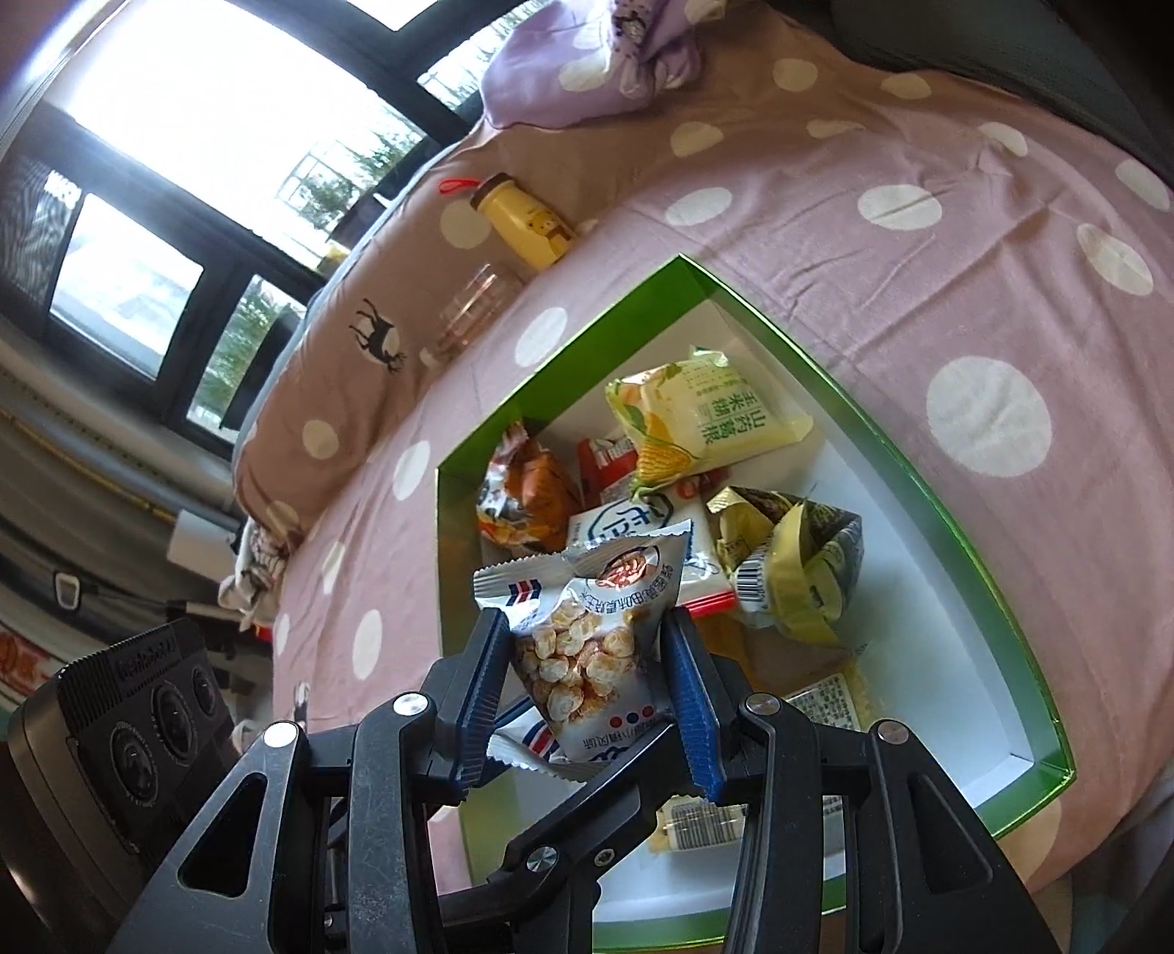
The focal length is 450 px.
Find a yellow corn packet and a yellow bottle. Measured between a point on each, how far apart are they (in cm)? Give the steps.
Yellow corn packet: pixel (704, 418), depth ≈ 19.7 cm
Yellow bottle: pixel (525, 219), depth ≈ 45.5 cm
Gap across the image ≈ 31.8 cm
Depth gap = 45.5 - 19.7 = 25.8 cm
Total distance = √(gap across the image² + depth gap²) = √(31.8² + 25.8²) = 40.9 cm
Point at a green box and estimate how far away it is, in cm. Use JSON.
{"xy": [886, 460], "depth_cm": 11.8}
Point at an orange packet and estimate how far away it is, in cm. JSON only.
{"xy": [521, 492], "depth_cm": 23.2}
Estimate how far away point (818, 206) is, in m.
0.26
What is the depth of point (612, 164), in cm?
44.1
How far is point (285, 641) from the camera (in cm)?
57.4
